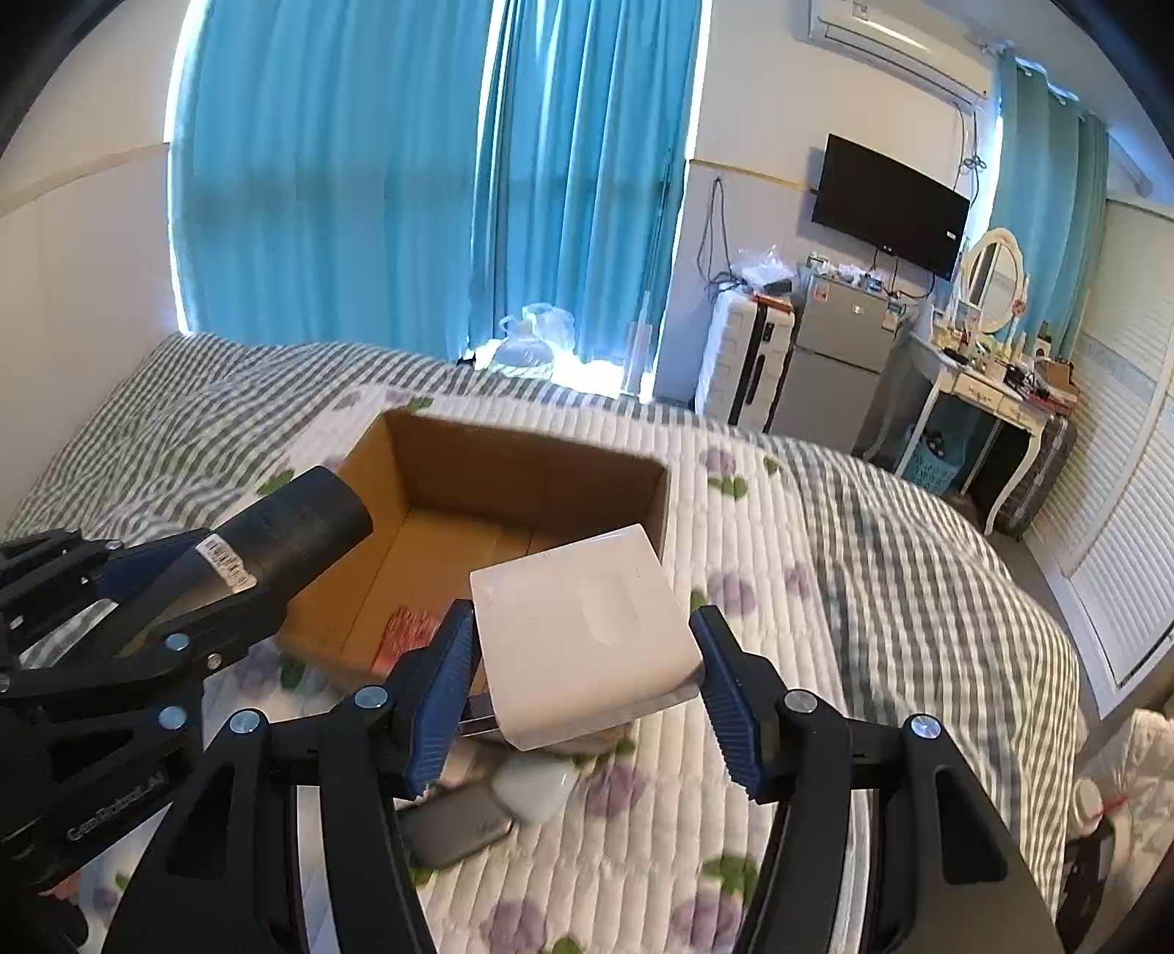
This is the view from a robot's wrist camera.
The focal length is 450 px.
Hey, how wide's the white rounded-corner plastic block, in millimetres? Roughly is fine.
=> 49 mm
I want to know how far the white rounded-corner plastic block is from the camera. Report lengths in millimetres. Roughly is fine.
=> 103 mm
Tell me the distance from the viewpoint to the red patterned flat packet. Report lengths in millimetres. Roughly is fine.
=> 311 mm
